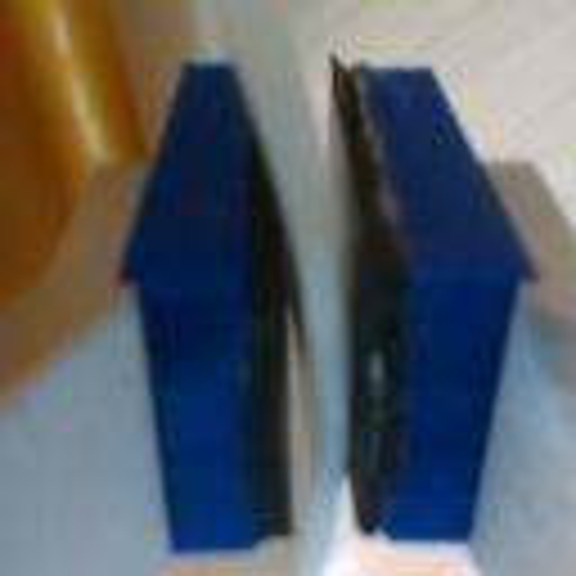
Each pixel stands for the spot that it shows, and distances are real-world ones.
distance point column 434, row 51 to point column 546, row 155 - 3.6 cm
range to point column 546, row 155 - 13.0 cm
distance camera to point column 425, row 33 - 11.2 cm
